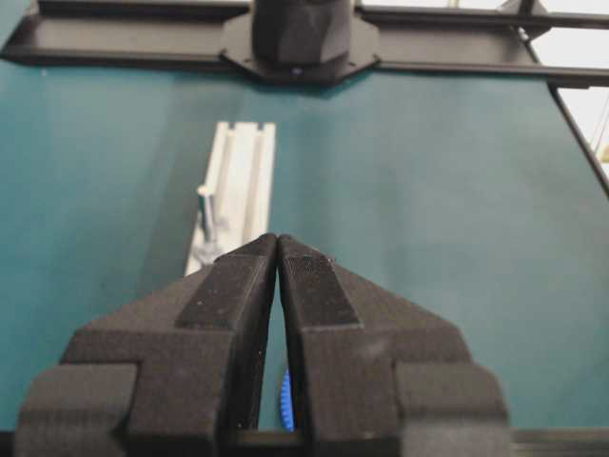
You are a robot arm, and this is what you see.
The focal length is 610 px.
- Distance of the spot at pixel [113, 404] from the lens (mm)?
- Roughly 77 millimetres.
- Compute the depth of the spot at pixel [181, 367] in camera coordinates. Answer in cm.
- That's 8.8 centimetres.
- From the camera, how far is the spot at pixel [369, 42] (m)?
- 0.769 metres or so.
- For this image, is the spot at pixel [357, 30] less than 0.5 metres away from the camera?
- No.
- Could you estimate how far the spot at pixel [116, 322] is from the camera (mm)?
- Approximately 97 millimetres.
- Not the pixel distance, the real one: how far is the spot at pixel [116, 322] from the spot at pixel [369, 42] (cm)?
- Looks like 72.7 centimetres.
